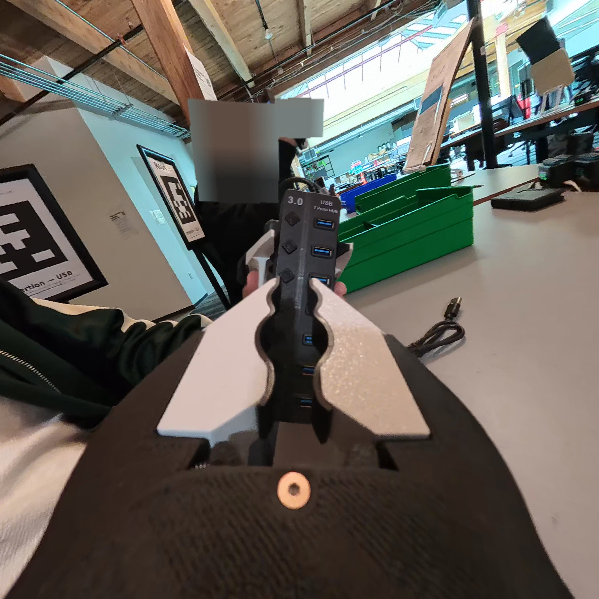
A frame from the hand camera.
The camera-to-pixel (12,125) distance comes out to 134 inches.
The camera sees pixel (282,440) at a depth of 10 inches.
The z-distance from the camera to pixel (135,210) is 148 inches.
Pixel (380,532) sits 2 inches from the camera.
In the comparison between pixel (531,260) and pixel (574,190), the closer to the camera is pixel (531,260).
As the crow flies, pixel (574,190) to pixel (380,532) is 30 inches.
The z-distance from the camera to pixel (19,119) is 133 inches.
